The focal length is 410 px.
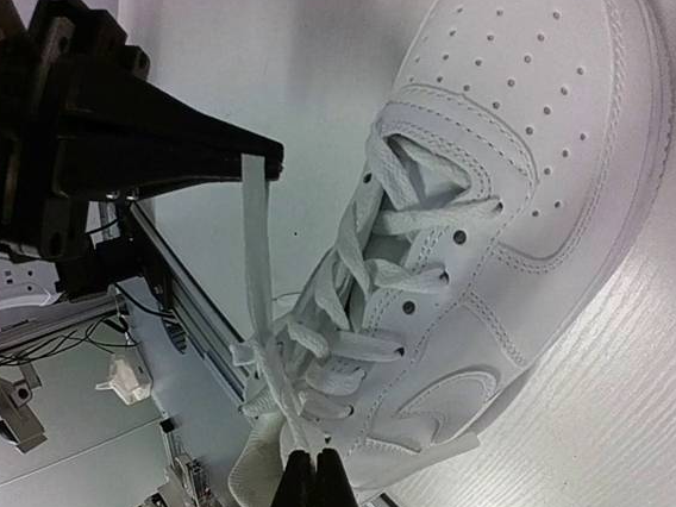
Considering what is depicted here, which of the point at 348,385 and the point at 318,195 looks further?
the point at 318,195

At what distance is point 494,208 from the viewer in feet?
0.337

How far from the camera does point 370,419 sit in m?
0.126

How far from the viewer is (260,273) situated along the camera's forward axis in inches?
5.48

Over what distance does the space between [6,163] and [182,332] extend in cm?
44.8

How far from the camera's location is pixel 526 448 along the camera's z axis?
18.7 centimetres

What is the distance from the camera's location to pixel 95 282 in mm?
475

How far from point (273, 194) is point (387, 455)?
20.9cm

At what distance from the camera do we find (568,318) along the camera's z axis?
12.9 centimetres

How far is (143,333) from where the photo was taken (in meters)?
0.727

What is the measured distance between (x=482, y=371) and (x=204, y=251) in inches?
13.70

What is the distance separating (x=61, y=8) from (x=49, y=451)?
72.40 inches

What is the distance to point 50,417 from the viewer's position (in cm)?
122.5

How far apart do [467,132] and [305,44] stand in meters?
0.166

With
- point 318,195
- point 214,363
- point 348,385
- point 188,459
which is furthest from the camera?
point 188,459

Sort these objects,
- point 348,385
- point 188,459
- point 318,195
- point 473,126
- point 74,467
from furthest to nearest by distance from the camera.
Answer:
1. point 74,467
2. point 188,459
3. point 318,195
4. point 348,385
5. point 473,126

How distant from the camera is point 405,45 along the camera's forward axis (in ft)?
0.590

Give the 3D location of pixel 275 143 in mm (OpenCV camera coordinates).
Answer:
(-22, -39, 140)

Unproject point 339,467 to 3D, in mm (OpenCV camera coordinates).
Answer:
(1, 47, 82)

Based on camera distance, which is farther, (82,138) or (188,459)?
(188,459)

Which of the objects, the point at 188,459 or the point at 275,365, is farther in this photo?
the point at 188,459

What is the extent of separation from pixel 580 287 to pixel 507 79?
7.1 centimetres

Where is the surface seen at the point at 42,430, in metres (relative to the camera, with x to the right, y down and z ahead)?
(-0.771, 0.467, 0.810)
